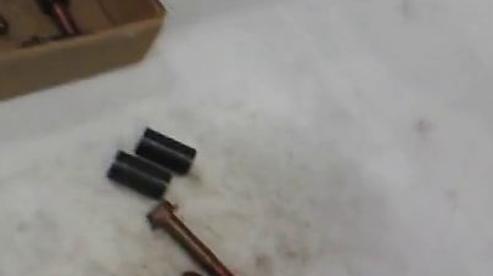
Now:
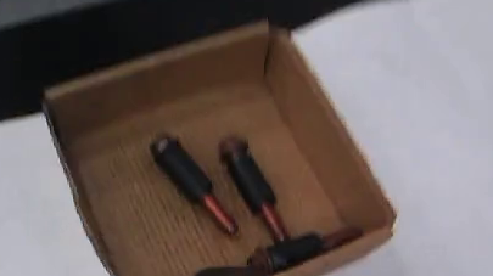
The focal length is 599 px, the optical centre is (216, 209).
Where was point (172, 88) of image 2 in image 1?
out of view
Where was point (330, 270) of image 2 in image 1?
[105, 64]
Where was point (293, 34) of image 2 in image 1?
out of view
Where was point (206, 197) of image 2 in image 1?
out of view
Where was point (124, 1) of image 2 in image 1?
out of view
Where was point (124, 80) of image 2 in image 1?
out of view
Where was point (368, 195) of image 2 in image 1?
out of view
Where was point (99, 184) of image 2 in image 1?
out of view
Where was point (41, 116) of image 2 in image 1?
out of view
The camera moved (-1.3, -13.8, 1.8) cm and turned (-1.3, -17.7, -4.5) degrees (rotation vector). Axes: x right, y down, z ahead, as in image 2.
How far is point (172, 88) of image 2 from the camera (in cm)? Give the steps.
Same point in image 1: out of view, so can't triangulate
Depth by eye ≈ 39.0 cm
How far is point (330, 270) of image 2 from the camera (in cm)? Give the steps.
Same point in image 1: (105, 64)
Lens distortion: small
Corrected for the turn = (105, 64) rotated by (1.3, 17.7, 4.5) degrees = (304, 49)
Parallax in y = 49 - 270 = -221 px
Pixels from centre = 49 - 209 = -160 px
Depth = (focal length × move down - pixels from centre × move ahead) / parallax = (599 × (-13.8) - (-160) × 1.8) / (-221) = (-8266.2 - (-288)) / (-221) = -7978.2 / (-221) = 36.1 cm
